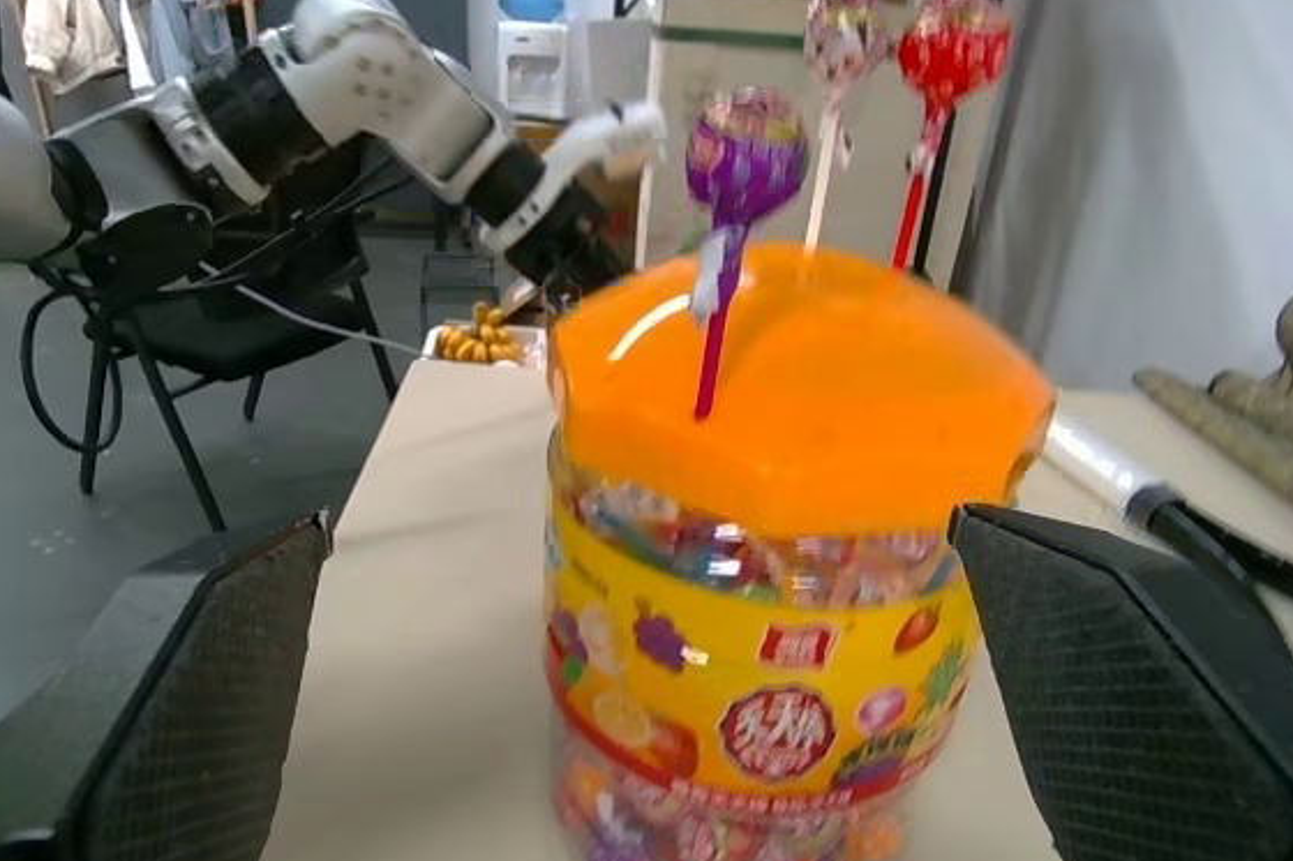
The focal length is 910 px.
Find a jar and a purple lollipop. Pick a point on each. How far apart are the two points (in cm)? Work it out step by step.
Jar: at (765, 626), depth ~ 24.1 cm
Purple lollipop: at (749, 141), depth ~ 19.1 cm
Offset across the image ~ 11.2 cm
Depth offset = 24.1 - 19.1 = 5.0 cm
Straight-line distance = sqrt(offset across the image**2 + depth offset**2) = sqrt(11.2**2 + 5.0**2) = 12.3 cm
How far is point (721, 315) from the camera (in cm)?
21.5
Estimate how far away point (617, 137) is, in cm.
49.2
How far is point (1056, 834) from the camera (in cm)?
8.3
